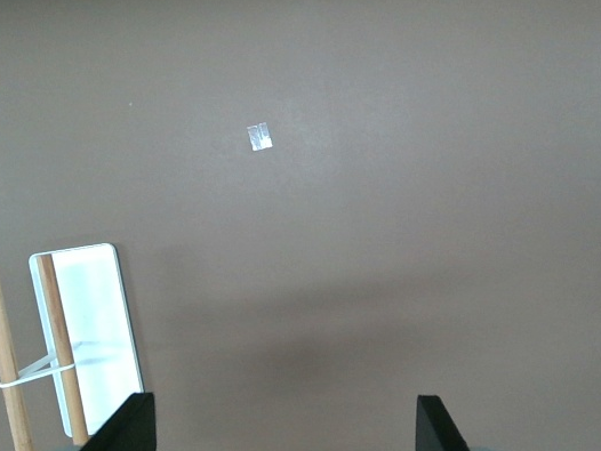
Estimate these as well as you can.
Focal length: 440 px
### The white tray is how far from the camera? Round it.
57 cm

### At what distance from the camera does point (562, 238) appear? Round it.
55 cm

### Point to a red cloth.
I can't tell, because I don't see any red cloth.

